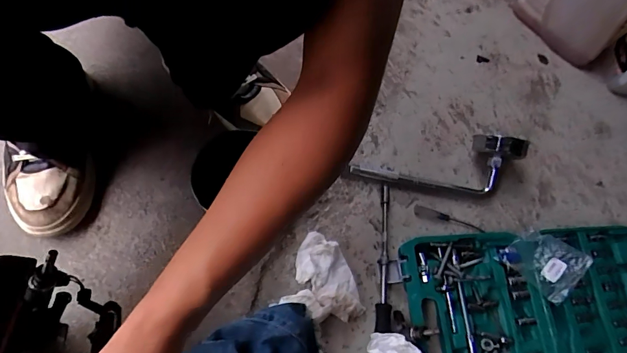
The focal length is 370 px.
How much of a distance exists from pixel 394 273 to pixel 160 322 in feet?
1.143

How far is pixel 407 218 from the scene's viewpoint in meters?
0.561

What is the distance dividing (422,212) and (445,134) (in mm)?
144

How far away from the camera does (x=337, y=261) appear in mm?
512

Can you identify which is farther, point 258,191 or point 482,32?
point 482,32

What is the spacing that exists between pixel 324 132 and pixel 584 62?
63.2cm

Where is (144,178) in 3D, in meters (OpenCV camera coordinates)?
(-0.246, 0.002, 0.545)

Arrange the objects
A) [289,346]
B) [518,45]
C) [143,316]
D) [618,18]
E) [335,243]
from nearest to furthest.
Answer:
[143,316], [289,346], [335,243], [618,18], [518,45]

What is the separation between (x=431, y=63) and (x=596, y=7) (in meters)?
0.265

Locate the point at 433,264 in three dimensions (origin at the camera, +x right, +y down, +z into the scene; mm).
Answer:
(164, 120, 513)

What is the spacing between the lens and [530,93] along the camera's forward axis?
2.155 feet

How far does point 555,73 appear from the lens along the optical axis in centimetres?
67.7

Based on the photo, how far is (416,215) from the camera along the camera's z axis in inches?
22.18

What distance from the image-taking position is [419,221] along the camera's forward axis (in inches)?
22.04

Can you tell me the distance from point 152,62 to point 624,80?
814mm

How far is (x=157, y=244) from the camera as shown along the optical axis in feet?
1.649

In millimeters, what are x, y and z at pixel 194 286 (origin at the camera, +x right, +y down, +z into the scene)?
(-82, 75, 256)

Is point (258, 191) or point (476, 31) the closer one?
point (258, 191)

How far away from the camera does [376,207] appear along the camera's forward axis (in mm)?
556

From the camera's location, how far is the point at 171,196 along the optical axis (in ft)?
1.748

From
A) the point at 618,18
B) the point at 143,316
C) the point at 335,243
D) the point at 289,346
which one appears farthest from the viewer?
the point at 618,18

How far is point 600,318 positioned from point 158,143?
2.284ft
